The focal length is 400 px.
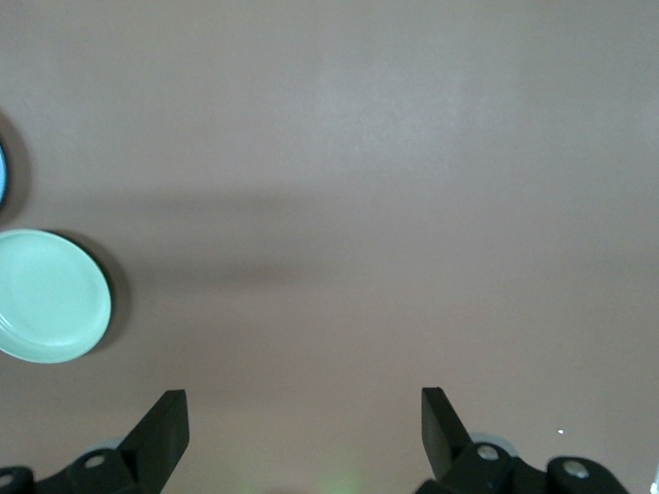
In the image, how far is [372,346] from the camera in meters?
0.623

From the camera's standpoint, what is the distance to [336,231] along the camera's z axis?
576mm

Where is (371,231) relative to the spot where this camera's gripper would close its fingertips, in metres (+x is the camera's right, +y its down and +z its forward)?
(0.067, -0.085, 0.414)

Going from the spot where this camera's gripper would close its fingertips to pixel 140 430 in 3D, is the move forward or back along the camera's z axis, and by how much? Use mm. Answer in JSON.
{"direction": "back", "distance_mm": 46}

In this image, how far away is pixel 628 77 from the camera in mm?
538

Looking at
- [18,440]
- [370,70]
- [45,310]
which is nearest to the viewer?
[370,70]

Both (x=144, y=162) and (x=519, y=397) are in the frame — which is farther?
(x=519, y=397)

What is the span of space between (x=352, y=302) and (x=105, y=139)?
41.2cm

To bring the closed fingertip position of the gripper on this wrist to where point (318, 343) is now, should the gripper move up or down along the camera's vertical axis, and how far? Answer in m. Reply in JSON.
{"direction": "down", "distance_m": 0.087}

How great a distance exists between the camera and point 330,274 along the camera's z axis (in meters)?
0.592

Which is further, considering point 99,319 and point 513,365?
point 513,365

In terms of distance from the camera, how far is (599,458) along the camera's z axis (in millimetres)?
694

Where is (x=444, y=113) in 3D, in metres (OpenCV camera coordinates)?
(0.153, -0.184, 0.541)

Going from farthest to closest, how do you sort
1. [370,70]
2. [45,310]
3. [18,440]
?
[18,440]
[45,310]
[370,70]

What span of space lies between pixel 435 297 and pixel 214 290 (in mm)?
332

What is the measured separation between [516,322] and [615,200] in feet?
0.756

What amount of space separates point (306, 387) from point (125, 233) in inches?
14.17

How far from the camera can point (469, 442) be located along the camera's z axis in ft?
0.375

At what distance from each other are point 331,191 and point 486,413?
451 millimetres

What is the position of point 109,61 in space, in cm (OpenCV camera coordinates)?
(-28.7, -24.2, 50.8)

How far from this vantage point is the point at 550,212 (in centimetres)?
58.1

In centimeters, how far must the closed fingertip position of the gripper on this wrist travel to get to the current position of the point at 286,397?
51.4

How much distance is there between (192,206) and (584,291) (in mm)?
605

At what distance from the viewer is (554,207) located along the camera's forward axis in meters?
0.579

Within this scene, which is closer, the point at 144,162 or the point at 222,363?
the point at 144,162

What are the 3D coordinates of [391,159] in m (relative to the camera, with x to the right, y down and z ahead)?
(0.083, -0.125, 0.554)

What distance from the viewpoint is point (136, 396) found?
63.0cm
